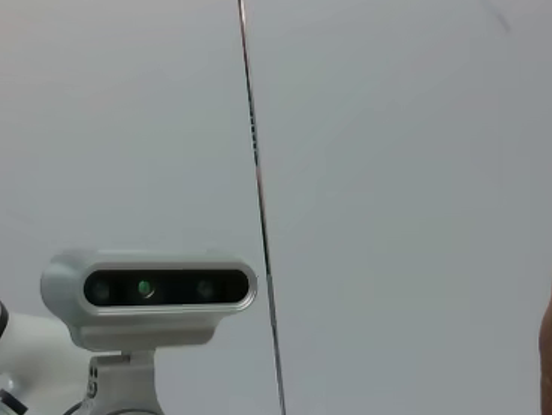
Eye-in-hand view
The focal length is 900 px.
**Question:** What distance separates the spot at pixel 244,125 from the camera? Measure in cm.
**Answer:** 80.4 centimetres

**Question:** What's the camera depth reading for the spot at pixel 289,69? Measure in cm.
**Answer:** 81.0 centimetres

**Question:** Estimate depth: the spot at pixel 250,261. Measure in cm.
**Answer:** 79.9 centimetres

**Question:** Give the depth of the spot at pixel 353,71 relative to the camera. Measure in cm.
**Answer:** 81.6 centimetres

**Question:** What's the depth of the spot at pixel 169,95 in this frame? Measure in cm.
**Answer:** 79.8 centimetres

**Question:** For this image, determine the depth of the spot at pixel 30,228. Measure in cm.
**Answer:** 78.1 centimetres

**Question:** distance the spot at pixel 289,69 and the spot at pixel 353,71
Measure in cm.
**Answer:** 5.8 centimetres

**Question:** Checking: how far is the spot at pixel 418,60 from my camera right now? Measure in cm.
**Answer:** 82.2 centimetres

